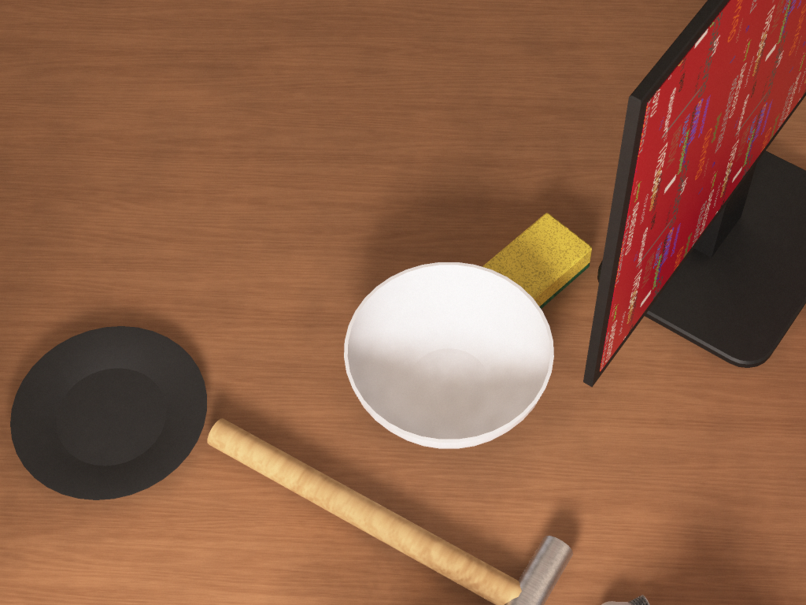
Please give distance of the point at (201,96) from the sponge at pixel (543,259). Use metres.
0.39
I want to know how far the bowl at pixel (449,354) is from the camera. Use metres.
1.26
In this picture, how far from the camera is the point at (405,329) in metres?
1.26
